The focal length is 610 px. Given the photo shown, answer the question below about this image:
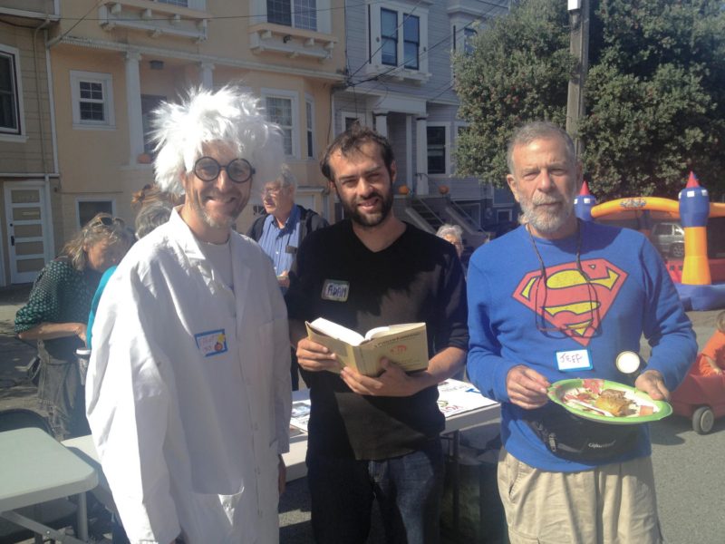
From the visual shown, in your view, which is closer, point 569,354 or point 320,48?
point 569,354

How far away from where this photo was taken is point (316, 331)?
6.90ft

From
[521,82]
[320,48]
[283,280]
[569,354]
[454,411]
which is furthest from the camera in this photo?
[320,48]

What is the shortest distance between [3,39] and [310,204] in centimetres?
917

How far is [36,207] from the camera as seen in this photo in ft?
49.1

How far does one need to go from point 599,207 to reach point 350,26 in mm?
13084

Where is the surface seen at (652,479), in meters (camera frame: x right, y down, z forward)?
(1.03, 0.74, 2.16)

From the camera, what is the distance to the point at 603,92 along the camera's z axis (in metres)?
13.8

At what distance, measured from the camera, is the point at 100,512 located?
371 centimetres

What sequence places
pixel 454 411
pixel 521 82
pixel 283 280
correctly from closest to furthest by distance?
pixel 454 411 < pixel 283 280 < pixel 521 82

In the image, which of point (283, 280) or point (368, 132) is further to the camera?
point (283, 280)

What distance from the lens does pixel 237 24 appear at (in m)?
17.6

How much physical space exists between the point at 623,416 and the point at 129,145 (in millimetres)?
16129

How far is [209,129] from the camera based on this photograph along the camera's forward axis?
209 cm

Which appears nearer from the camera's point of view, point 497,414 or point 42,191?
point 497,414

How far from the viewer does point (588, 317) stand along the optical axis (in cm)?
213

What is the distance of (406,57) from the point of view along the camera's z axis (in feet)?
74.4

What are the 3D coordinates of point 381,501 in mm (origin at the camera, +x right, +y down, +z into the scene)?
(72, 890, 2354)

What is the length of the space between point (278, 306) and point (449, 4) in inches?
963

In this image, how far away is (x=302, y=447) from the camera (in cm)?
348

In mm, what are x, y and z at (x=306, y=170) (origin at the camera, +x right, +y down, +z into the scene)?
(-1759, -3218, 19172)

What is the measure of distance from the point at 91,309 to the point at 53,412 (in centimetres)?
86

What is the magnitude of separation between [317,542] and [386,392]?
0.74 m
